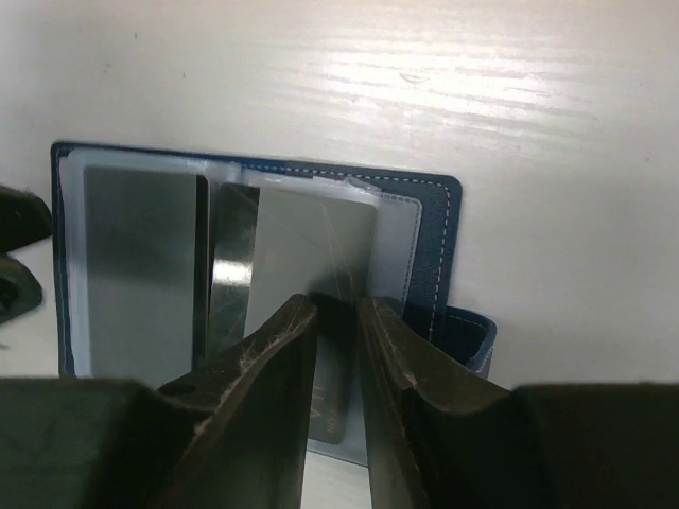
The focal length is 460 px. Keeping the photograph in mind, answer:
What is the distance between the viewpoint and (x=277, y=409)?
81 millimetres

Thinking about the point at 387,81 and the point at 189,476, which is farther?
the point at 387,81

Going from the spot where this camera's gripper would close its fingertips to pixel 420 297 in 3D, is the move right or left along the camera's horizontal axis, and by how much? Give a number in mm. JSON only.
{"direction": "right", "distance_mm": 27}

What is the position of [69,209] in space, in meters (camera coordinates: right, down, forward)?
(-0.113, -0.019, 0.192)

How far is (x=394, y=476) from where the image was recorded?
0.254 ft

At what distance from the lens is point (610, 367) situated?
13.5 centimetres

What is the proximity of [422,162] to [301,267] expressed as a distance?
0.05 metres

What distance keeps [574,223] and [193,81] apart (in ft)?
0.46

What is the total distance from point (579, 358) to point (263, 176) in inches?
4.68

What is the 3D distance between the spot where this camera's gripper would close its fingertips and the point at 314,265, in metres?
0.02

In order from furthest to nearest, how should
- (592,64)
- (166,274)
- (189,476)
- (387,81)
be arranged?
(166,274)
(387,81)
(592,64)
(189,476)

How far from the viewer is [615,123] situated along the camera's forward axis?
0.408 ft

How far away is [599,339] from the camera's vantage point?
0.442 feet

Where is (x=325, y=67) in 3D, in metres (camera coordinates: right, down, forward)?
(-0.005, -0.062, 0.151)

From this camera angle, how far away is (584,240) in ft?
0.43

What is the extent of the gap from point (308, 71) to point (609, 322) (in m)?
0.12

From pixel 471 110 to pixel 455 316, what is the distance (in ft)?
0.21

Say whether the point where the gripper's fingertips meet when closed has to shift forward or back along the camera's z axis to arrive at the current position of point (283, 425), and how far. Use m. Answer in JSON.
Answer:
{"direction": "back", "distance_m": 0.061}

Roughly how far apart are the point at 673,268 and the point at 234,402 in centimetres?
12.4

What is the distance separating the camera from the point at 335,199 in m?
0.15

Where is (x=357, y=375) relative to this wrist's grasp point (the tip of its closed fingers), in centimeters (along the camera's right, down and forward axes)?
(0.7, 2.5, 1.1)

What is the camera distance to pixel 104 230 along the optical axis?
18.5 cm

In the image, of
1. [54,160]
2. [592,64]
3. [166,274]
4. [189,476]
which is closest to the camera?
[189,476]

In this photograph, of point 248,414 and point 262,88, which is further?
point 262,88

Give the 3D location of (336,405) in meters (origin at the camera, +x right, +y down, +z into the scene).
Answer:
(-0.001, 0.054, 0.165)

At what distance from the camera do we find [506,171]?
0.448 feet

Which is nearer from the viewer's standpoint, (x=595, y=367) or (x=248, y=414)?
(x=248, y=414)
